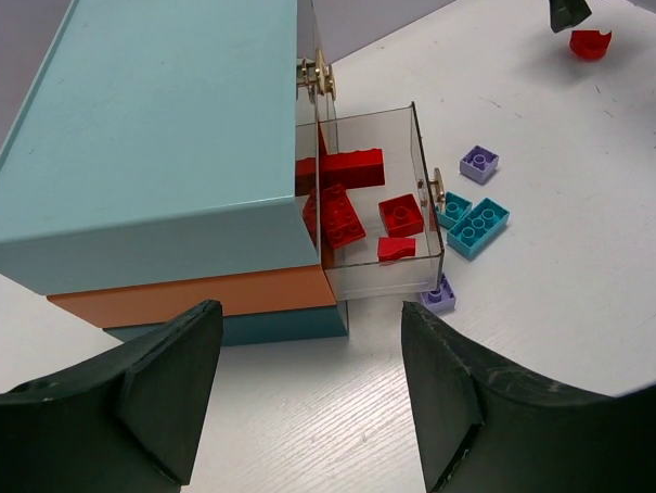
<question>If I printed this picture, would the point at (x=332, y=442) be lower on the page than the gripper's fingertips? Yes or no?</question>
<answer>yes</answer>
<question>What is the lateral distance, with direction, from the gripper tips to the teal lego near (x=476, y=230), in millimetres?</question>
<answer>right by 167 mm</answer>
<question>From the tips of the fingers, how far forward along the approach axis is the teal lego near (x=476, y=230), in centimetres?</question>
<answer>approximately 24 cm</answer>
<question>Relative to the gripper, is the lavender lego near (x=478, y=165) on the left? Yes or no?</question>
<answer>no</answer>
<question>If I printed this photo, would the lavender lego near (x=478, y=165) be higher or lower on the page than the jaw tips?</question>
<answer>higher</answer>
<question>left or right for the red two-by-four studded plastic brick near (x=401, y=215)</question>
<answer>right</answer>
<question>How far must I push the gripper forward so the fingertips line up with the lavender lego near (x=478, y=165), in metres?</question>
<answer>approximately 0.32 m</answer>
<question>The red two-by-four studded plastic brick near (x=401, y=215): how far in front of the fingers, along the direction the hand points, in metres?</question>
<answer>approximately 0.20 m</answer>
